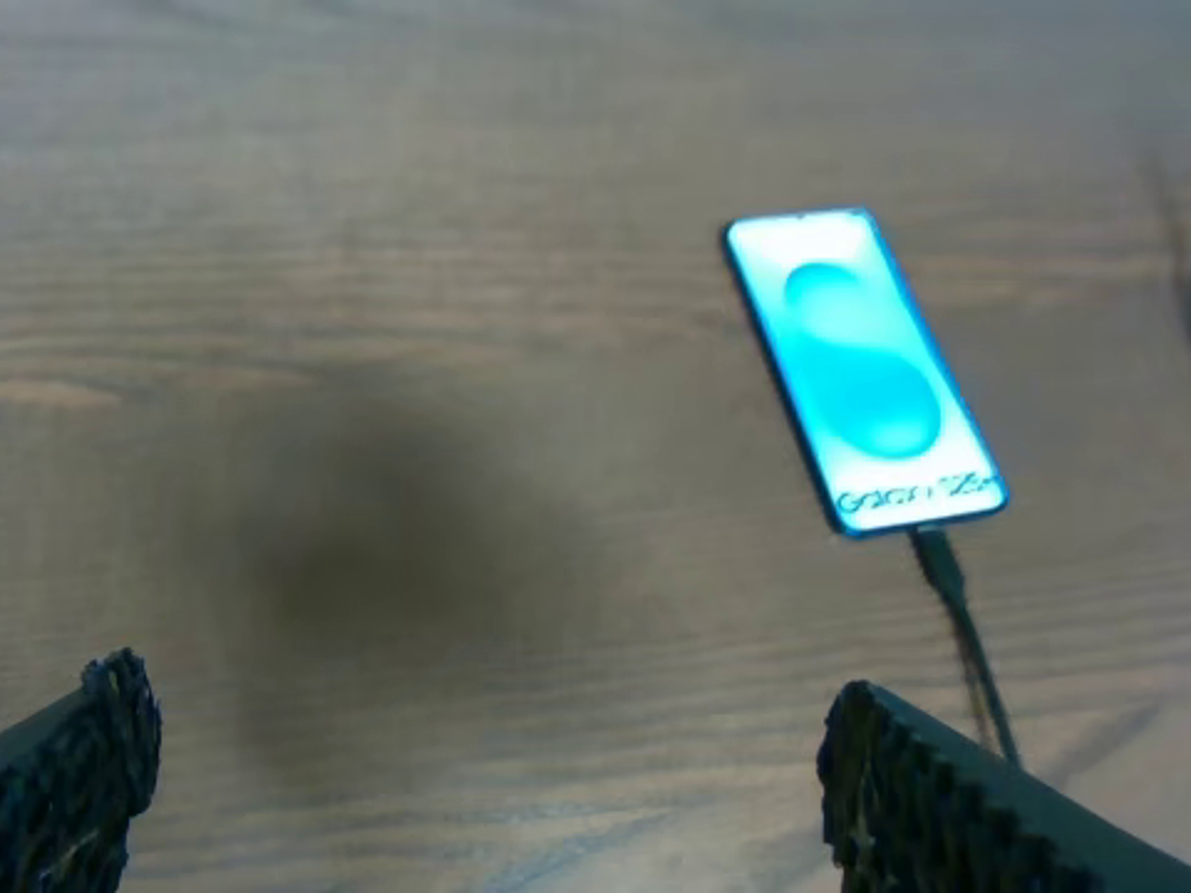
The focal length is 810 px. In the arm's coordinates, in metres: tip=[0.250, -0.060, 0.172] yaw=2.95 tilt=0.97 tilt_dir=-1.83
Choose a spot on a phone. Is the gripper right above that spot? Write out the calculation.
Phone: at (889, 435)
Where the gripper would land: (427, 836)
Gap right in the image ≈ 0.182 m
Gap up in the image ≈ 0.150 m
Image right, in the arm's axes = (cos(yaw), sin(yaw)) = (cos(2.95), sin(2.95)) = (-0.982, 0.190)
Image up, in the arm's axes = (-sin(yaw), cos(yaw)) = (-0.190, -0.982)
Move = gap right · image right + gap up · image up = 0.182 · (-0.982, 0.190) + 0.150 · (-0.190, -0.982) = (-0.207, -0.113) m
Goal = tip + move = (0.250, -0.060) + (-0.207, -0.113) = (0.043, -0.173) m
Length of the move = √((-0.207)² + (-0.113)²) = 0.236 m
Lined up (within 0.02 m)? 0.236 ≥ 0.02, so no
